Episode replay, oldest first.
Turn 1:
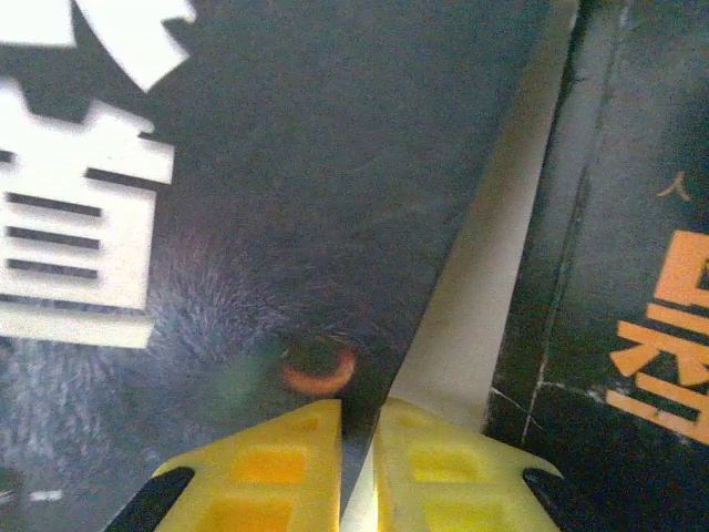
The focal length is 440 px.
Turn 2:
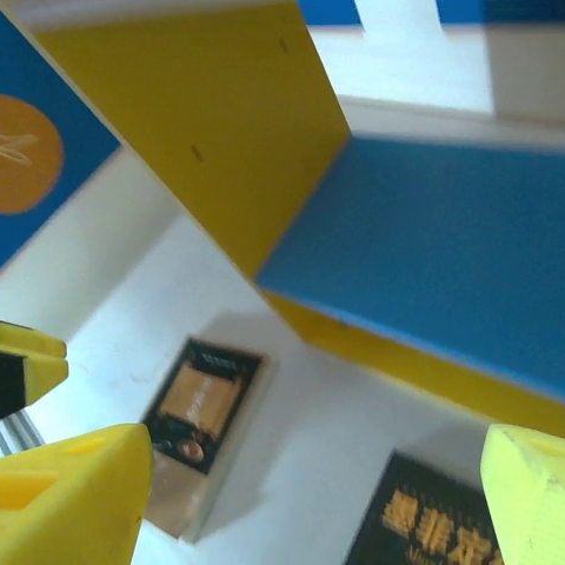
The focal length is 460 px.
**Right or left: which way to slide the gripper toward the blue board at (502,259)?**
right

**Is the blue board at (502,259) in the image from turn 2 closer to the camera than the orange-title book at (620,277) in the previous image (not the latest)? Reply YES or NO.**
NO

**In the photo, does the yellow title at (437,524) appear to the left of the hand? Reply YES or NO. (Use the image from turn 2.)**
NO

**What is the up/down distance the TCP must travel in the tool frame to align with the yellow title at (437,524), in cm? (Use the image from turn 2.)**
27.4 down

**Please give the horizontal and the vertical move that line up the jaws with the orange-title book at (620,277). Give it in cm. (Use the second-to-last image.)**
3.7 to the right and 4.3 up

